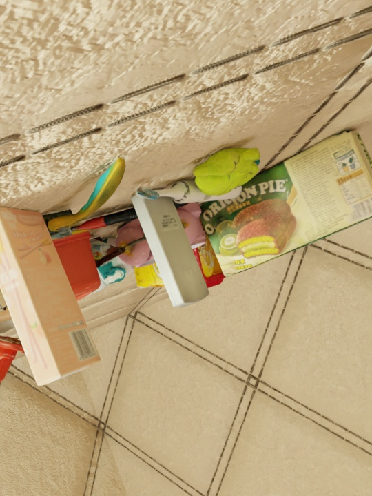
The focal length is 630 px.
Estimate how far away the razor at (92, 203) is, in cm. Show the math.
Edges: (48, 229), (125, 169)
True span across the line of sight ~ 9.1 cm
Span in pixels = sqrt((125 - 48)**2 + (229 - 169)**2) = 98 px
Distance = focal length * true span / span in pixels = 630 * 9.1 / 98 = 58.5 cm
